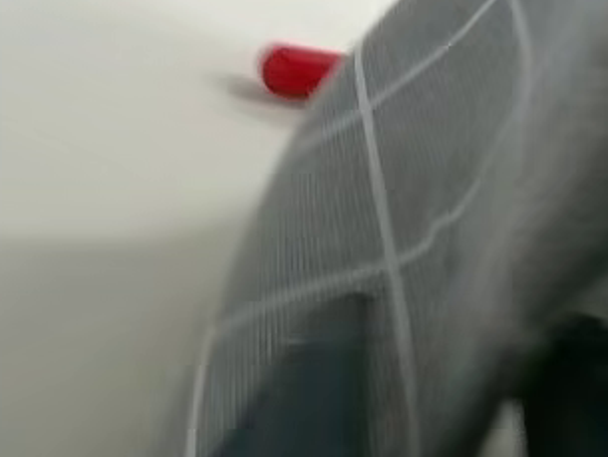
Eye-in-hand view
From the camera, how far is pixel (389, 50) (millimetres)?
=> 146mm
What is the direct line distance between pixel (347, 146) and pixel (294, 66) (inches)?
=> 5.9in
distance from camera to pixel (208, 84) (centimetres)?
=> 28.1cm
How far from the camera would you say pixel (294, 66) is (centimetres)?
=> 28.0cm
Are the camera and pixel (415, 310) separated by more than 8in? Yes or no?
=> no
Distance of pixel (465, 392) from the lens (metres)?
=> 0.080m
